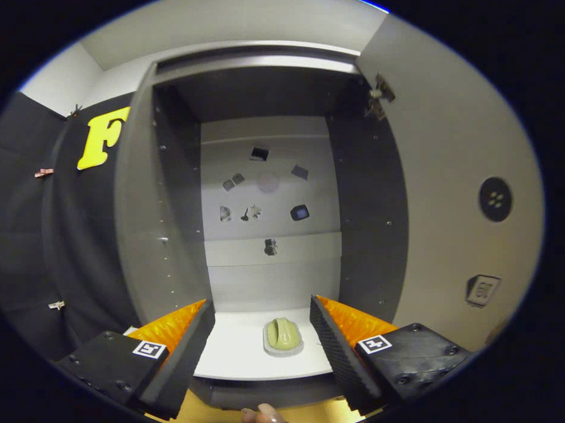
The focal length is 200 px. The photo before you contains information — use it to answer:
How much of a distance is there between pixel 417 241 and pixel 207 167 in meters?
0.491

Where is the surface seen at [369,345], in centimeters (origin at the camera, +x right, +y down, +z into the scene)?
(4.2, 6.9, 6.3)

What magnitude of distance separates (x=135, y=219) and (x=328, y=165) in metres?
0.459

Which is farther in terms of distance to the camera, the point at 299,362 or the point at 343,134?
the point at 343,134

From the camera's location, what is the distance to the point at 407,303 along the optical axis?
21.9 cm

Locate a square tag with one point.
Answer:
(482,290)

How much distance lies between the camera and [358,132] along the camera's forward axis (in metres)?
0.345

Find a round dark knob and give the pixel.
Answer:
[494,200]

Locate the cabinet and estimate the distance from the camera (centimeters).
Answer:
[160, 206], 26.0 centimeters

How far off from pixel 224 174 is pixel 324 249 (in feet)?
1.113

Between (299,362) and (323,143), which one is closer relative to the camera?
(299,362)

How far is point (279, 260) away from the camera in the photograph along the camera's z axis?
479mm

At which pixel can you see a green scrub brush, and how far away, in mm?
[284,336], 298 mm

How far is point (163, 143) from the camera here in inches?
10.65

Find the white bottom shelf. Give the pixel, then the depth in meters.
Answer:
[238,350], 0.288 meters

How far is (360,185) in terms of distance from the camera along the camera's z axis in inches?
14.86

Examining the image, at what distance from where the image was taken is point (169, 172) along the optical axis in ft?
0.964

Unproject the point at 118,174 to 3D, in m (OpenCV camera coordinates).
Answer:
(-0.188, -0.054, 0.167)

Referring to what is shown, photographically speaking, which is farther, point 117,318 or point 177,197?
point 117,318

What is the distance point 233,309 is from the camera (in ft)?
1.513

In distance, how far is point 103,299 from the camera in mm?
444

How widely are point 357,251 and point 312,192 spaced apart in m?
0.201
